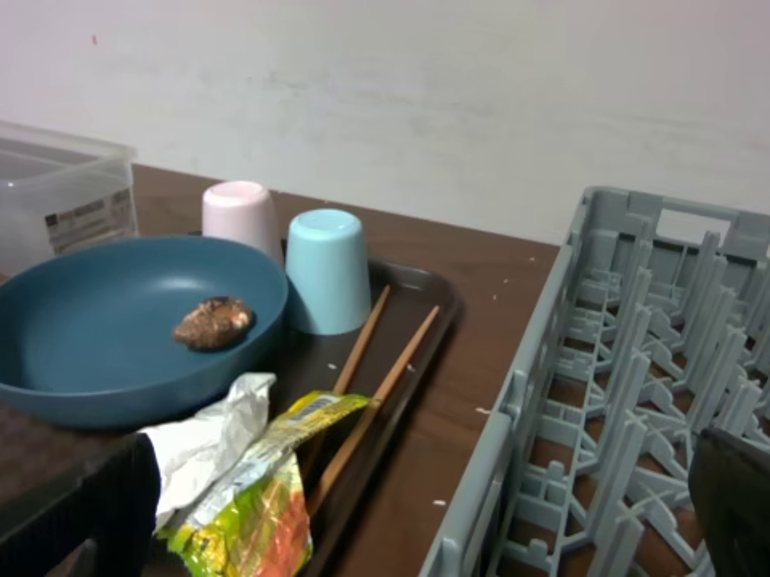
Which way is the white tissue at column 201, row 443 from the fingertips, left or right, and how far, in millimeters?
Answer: About 117 millimeters to the left, I think.
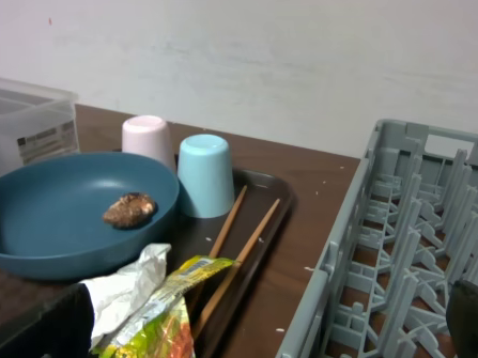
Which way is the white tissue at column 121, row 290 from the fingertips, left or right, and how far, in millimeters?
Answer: About 117 millimeters to the left, I think.
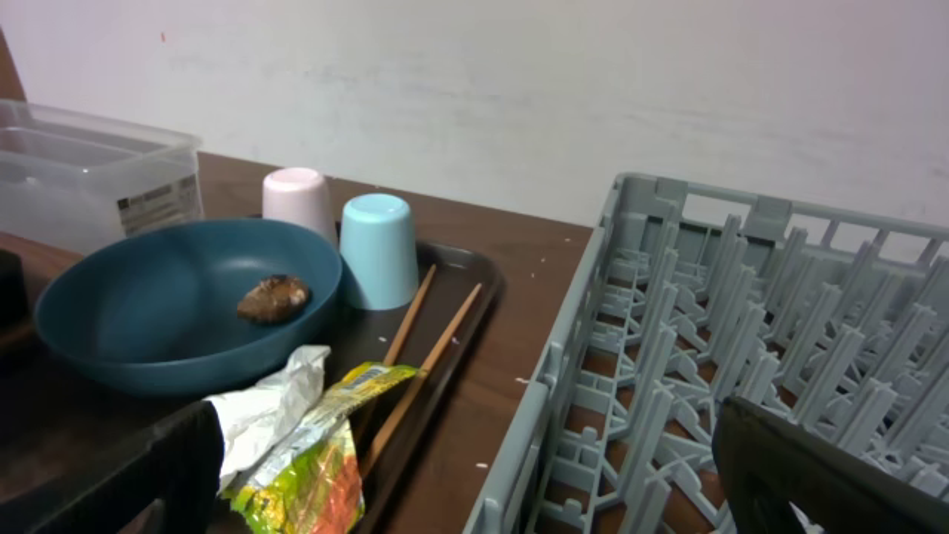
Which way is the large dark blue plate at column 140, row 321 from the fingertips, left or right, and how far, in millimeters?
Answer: About 261 millimeters to the left, I think.
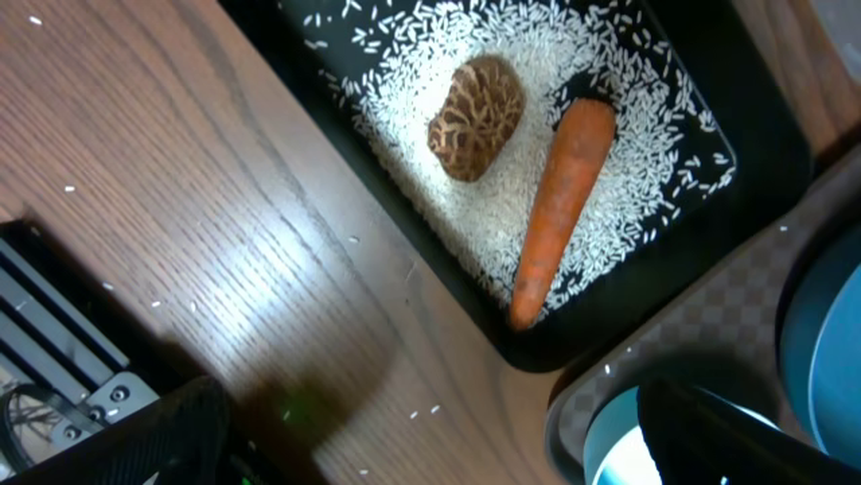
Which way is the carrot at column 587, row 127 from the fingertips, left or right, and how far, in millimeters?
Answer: About 77 millimeters to the right, I think.
